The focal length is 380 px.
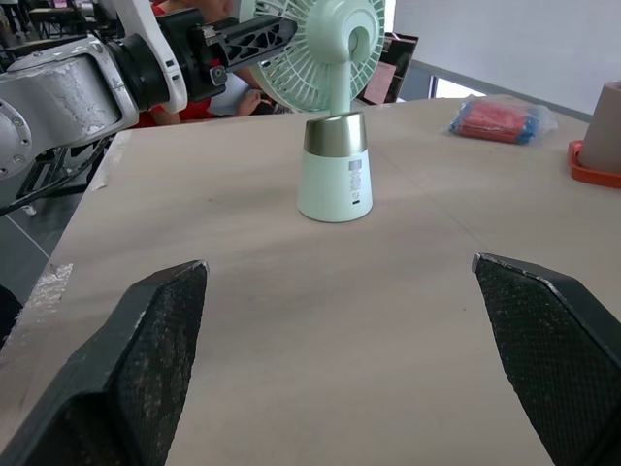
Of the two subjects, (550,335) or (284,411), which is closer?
(550,335)

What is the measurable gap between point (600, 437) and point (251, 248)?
30.8 centimetres

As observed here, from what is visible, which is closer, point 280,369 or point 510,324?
point 510,324

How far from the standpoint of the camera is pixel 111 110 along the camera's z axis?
251 millimetres

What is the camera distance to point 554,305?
2.76 inches

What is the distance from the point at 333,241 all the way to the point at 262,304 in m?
0.100

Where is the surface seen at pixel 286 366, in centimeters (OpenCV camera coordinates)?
(-1.7, 8.1, 23.8)

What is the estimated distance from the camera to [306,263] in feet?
1.078

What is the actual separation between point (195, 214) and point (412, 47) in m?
0.850

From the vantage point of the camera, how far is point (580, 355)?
6.4 cm

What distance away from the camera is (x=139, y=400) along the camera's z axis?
0.062m

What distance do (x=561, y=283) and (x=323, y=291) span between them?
230mm

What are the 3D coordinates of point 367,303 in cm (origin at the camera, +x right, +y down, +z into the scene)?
(4.0, 5.0, 28.4)

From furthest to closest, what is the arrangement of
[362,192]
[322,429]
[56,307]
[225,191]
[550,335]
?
[225,191]
[362,192]
[56,307]
[322,429]
[550,335]

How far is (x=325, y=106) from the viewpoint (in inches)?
14.19

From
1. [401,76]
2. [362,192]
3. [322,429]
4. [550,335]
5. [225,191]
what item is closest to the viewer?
[550,335]

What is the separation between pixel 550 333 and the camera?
7.1 cm

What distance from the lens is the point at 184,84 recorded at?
0.265 m

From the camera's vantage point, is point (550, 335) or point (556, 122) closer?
point (550, 335)

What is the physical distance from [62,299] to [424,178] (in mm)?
389

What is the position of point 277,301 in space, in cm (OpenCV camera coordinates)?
(-2.8, 5.0, 28.9)

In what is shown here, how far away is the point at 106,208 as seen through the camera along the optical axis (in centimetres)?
42.9

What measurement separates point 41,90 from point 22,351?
6.78 inches
